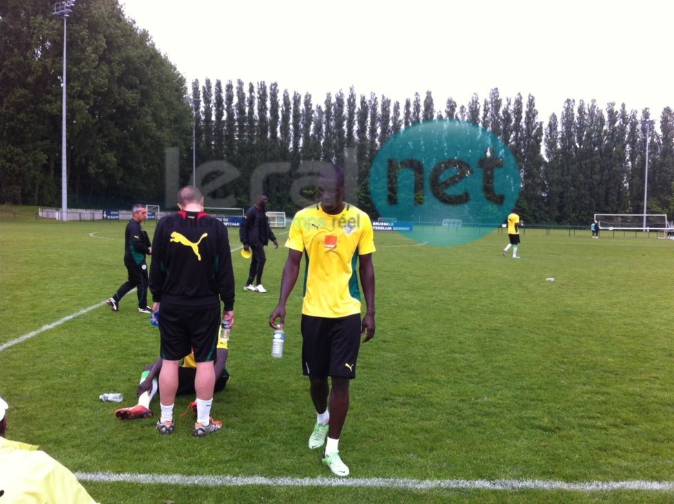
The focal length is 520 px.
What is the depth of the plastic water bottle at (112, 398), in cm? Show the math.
Edge pixels: (98, 396), (123, 398)
True size ≈ 22.9 cm
Apparent size = √((123 - 98)² + (398 - 396)²) = 25 px
Depth = focal length × true size / apparent size = 520 × 22.9 / 25 = 476.3 cm
